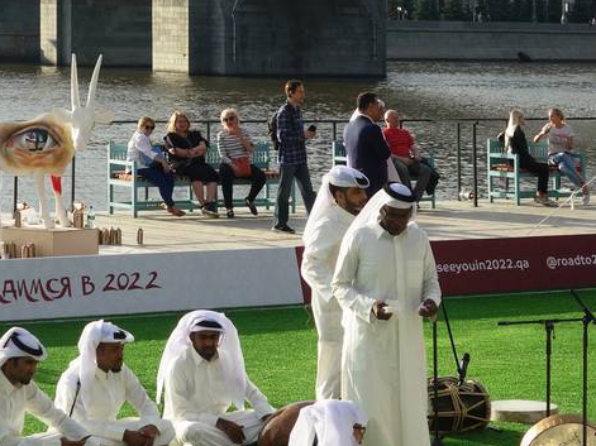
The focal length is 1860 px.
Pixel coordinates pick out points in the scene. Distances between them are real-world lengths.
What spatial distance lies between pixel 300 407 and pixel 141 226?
1152 centimetres

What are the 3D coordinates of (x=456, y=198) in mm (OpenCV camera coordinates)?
(2430, -369, 28512)

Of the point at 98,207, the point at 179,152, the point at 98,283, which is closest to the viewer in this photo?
the point at 98,283

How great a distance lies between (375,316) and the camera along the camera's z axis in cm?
988

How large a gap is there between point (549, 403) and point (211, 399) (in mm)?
2111

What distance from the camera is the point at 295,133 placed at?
21953 mm

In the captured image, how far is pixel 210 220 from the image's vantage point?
23729mm

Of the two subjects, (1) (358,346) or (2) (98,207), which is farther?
(2) (98,207)

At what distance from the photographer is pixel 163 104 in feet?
209

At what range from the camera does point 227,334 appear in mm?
11426

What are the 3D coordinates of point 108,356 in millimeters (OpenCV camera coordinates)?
(-1106, 781, 10876)

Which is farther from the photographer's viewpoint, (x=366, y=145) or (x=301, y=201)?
(x=301, y=201)

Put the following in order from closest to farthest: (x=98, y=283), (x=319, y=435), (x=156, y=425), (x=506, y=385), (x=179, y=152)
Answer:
(x=319, y=435) < (x=156, y=425) < (x=506, y=385) < (x=98, y=283) < (x=179, y=152)

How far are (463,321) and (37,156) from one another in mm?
5546

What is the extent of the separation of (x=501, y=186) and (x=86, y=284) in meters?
11.4

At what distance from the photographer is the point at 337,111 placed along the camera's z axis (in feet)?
201

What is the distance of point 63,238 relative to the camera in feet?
61.7

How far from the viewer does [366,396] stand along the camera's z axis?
9989 millimetres

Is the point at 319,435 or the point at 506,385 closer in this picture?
the point at 319,435

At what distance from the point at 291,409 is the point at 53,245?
809 cm

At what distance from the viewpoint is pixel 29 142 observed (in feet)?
65.2

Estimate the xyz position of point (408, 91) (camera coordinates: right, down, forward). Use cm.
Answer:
(441, -527, 7434)

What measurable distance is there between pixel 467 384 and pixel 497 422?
470mm
